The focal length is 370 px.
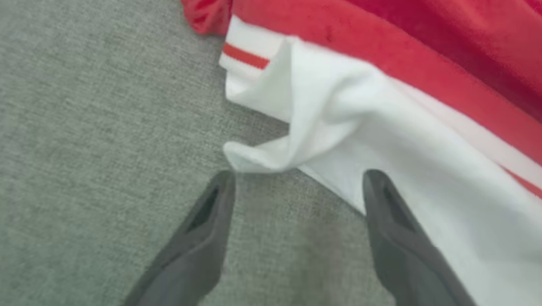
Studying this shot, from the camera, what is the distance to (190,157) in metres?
0.116

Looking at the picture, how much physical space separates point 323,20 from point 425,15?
0.043 m

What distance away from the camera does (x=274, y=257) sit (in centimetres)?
11.2

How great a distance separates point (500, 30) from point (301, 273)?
0.352 ft

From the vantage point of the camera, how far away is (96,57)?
0.119 metres

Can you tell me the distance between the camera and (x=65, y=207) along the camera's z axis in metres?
0.104

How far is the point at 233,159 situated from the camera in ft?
0.379

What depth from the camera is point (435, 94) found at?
134mm

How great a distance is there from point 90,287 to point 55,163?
0.120 feet

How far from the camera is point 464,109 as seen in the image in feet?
0.446

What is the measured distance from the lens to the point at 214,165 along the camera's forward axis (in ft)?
0.382

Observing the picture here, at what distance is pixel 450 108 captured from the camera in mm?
133

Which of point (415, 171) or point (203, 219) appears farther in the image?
point (415, 171)

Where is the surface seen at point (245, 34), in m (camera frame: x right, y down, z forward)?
(-0.008, -0.037, 0.115)

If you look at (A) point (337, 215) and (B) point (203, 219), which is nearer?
(B) point (203, 219)

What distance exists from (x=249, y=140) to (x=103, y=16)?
2.53 inches

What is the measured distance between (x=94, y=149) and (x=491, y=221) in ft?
0.417

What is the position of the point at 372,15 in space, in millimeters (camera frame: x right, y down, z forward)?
(35, -47, 125)

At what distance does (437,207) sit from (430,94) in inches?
1.69

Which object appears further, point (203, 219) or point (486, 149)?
point (486, 149)

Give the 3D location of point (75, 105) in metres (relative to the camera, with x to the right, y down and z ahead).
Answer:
(-0.058, -0.014, 0.113)
